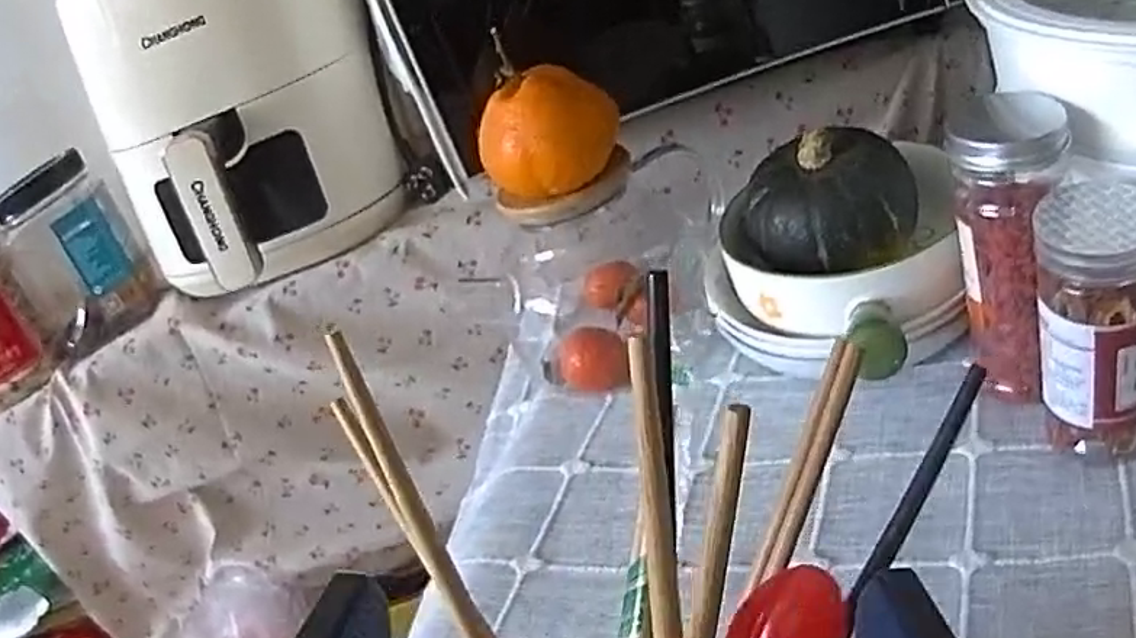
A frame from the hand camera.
Query: After exchanging the two side halves of this picture, would the right half contain the squash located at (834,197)?
Result: No.
Query: A crop window starts centred on the image; to move it farther from the squash, should it slide left or right?
Result: Left.
